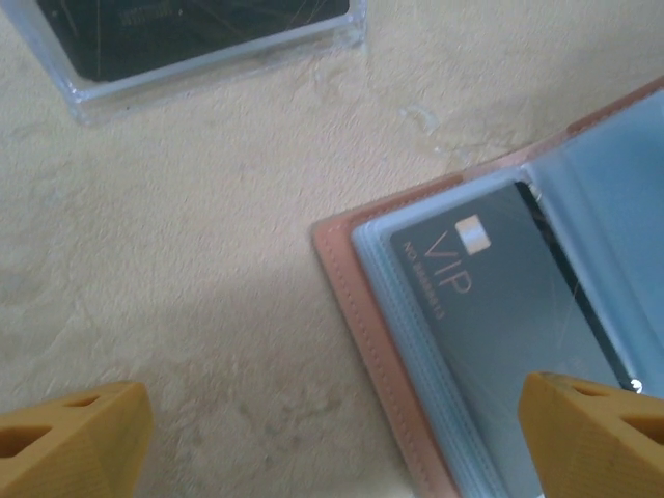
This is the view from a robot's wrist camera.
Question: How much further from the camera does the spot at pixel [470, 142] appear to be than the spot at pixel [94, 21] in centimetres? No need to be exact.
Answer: approx. 4 centimetres

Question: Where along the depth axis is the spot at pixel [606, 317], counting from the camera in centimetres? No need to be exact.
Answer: approx. 14 centimetres

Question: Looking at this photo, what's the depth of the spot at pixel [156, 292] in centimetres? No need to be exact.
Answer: approx. 12 centimetres

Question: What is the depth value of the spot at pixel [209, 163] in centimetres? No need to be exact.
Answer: approx. 13 centimetres

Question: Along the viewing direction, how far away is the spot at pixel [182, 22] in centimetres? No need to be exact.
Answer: approx. 12 centimetres

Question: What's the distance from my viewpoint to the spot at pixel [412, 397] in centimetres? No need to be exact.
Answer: approx. 13 centimetres

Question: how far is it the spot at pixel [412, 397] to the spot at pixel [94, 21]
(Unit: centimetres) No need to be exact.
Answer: approx. 14 centimetres

